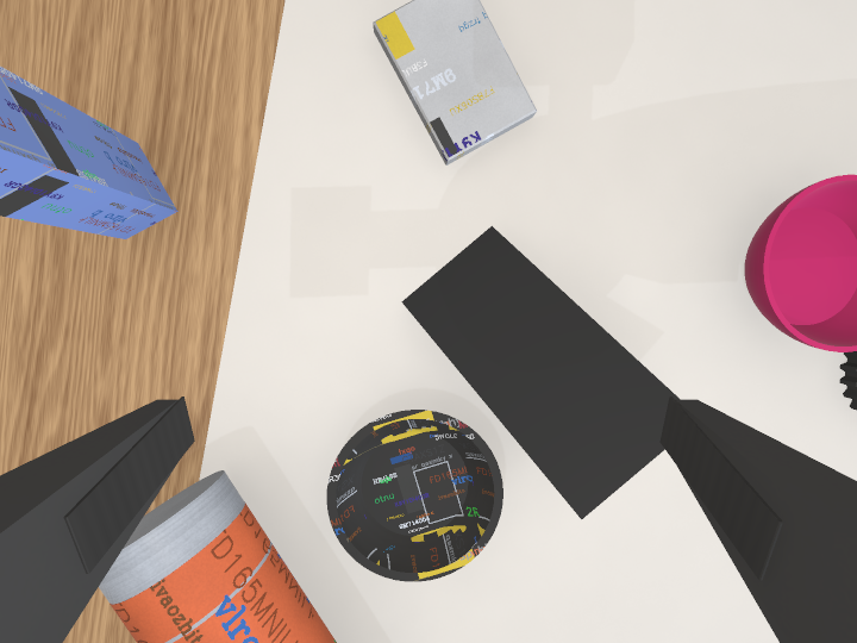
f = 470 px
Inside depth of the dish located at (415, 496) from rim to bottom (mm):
12 mm
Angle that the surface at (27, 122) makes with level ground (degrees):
90°
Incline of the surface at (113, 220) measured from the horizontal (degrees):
90°
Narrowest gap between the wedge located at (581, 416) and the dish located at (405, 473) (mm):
10 mm
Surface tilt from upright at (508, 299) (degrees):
58°
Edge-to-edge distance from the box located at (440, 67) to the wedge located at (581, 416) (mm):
31 mm
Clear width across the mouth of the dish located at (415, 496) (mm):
64 mm
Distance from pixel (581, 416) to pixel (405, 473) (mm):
81 mm
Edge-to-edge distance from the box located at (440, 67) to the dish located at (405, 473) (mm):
100 mm
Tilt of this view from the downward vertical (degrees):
5°
